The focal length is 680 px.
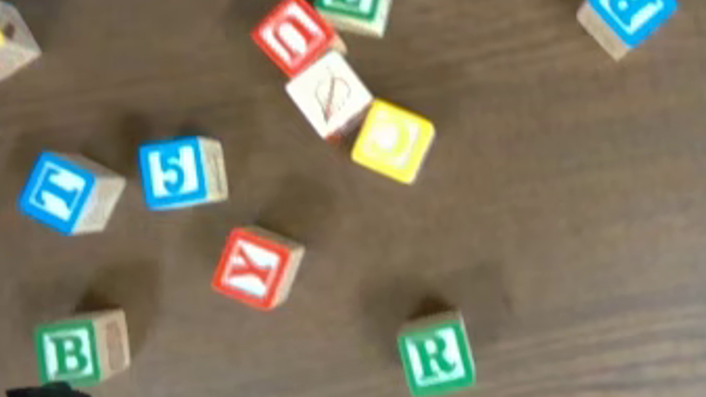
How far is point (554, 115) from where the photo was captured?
331 mm

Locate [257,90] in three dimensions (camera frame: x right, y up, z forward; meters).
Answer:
(-0.048, 0.056, 0.357)

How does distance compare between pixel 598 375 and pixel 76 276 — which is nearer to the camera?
pixel 598 375

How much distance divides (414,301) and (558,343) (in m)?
0.075

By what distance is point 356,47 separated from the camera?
13.68 inches

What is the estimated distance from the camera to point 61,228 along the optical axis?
341 millimetres

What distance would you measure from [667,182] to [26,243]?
333 mm

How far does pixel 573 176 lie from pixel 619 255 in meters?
0.046

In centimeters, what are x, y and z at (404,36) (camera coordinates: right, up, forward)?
(2.7, 8.3, 34.4)

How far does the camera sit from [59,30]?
0.375 metres

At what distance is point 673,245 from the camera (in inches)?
12.65

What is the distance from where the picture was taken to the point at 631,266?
325 mm

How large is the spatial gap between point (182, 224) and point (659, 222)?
242mm

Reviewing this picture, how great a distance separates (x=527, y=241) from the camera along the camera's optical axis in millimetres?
333

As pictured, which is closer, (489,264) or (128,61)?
(489,264)

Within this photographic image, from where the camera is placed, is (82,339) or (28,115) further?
(28,115)

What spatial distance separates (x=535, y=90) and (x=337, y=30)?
0.106 metres

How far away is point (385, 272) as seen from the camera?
0.345m

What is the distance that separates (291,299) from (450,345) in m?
0.088

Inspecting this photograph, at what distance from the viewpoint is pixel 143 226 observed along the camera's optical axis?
0.367 meters

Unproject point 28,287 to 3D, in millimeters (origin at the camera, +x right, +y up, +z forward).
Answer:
(-169, -46, 377)
